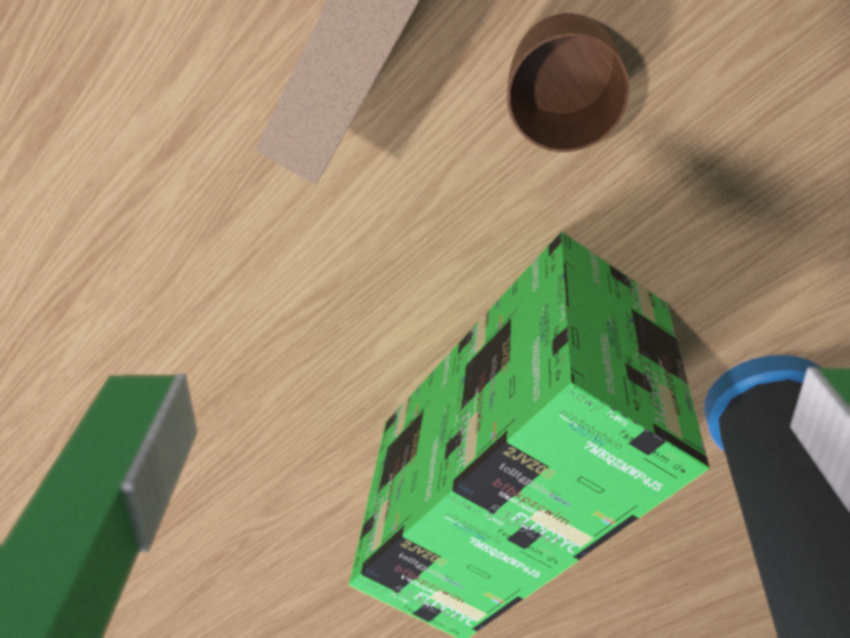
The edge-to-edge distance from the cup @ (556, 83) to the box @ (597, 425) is 3.0 inches.
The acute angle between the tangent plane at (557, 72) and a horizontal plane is 0°.
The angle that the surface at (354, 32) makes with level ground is 0°.
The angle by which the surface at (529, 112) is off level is 86°.
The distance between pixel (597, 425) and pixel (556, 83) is 7.6 inches.
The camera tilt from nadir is 37°.
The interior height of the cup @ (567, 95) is 1.9 inches.
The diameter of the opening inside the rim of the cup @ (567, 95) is 2.3 inches.
